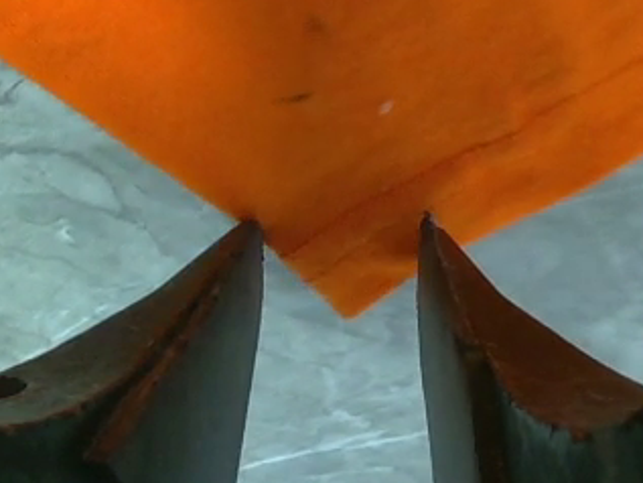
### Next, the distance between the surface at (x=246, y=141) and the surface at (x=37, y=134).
around 3.3 centimetres

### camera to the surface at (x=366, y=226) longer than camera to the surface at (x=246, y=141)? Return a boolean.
true

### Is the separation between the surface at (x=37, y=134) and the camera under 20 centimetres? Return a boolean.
true

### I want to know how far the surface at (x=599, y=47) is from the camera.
around 12.7 centimetres

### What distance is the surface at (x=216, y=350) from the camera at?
around 11.1 centimetres

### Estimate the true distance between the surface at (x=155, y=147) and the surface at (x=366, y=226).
around 4.5 centimetres

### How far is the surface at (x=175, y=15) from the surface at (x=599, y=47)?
around 6.9 centimetres

